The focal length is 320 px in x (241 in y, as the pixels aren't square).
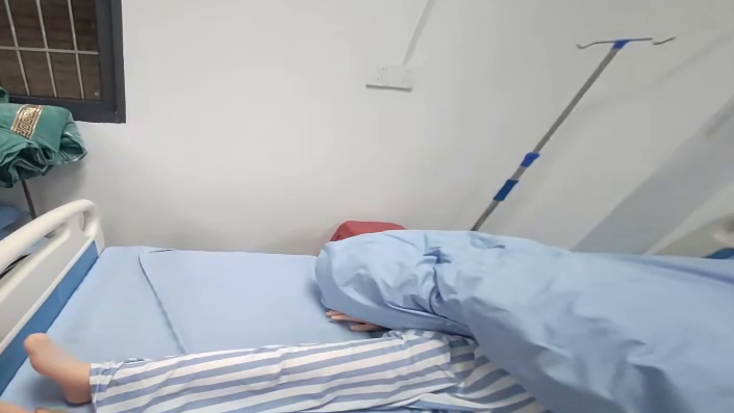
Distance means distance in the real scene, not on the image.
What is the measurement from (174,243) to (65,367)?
1.098 meters

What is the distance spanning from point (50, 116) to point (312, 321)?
1154mm

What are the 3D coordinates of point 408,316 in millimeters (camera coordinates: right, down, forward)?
(87, 297, 741)

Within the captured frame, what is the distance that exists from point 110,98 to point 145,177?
1.301ft

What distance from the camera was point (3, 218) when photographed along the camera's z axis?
845mm

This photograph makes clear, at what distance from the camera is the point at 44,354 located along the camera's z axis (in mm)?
288

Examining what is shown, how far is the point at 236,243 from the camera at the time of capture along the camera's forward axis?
1.441m

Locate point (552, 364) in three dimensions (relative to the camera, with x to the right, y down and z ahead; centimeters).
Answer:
(23.3, 28.5, 55.9)

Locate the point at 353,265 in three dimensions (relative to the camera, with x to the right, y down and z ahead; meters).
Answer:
(-0.023, 0.176, 0.807)

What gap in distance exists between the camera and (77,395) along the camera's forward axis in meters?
0.318

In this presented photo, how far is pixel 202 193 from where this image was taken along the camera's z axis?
50.57 inches

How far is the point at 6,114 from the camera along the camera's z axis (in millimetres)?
674

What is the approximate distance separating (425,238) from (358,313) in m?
0.269

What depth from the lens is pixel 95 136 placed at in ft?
3.499

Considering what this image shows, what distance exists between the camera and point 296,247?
1590 millimetres

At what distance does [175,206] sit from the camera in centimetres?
125.6
